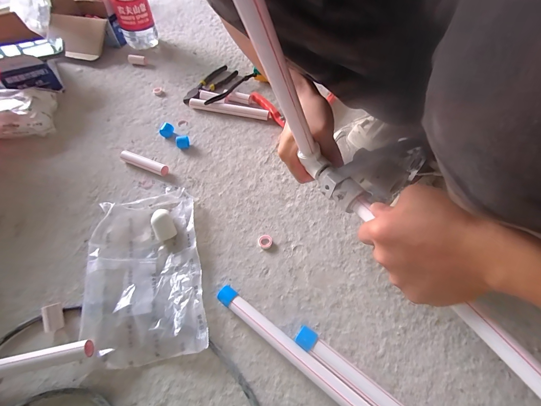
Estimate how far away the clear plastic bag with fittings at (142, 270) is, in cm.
39.6
